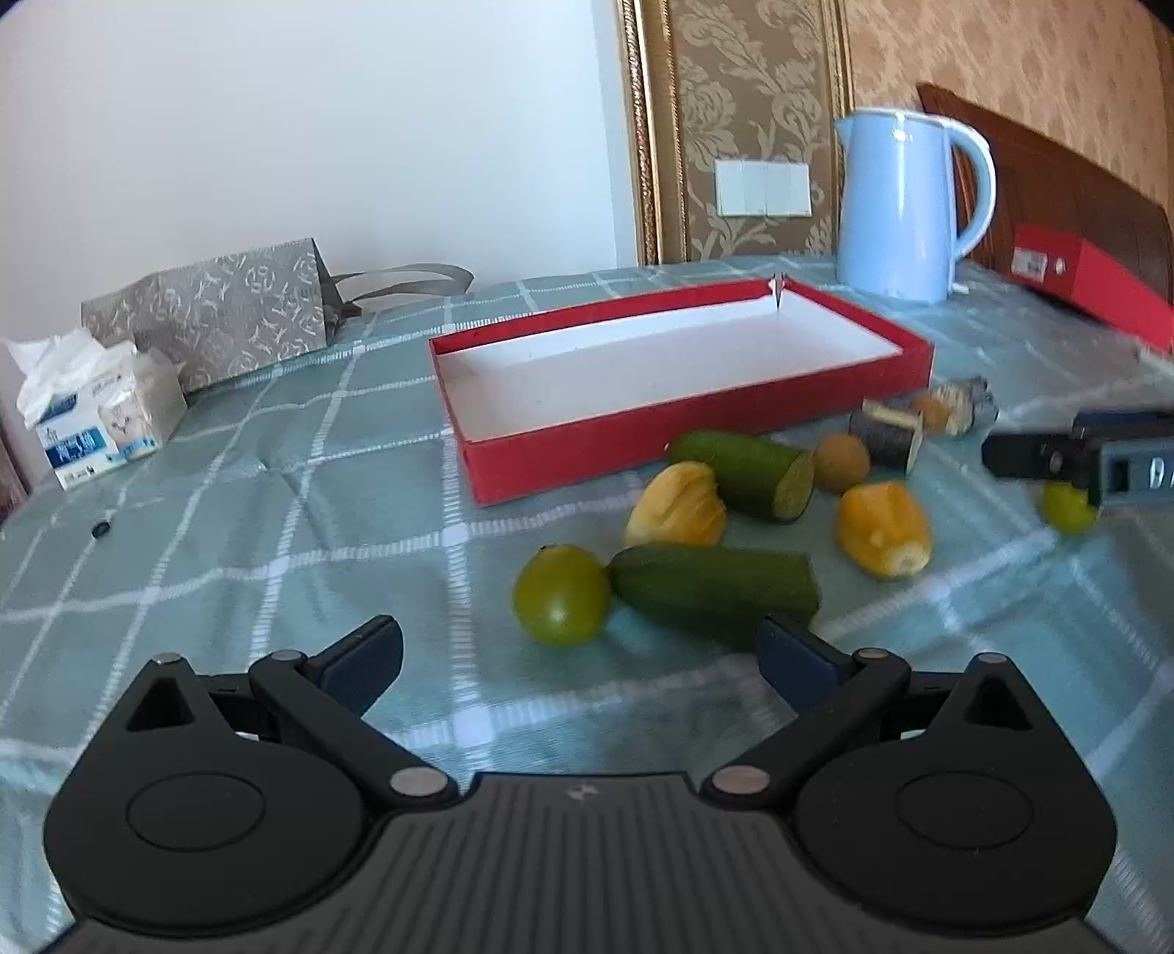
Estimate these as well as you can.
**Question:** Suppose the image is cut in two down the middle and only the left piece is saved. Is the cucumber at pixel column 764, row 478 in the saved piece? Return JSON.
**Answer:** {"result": "no"}

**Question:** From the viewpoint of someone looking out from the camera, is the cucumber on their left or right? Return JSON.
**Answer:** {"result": "right"}

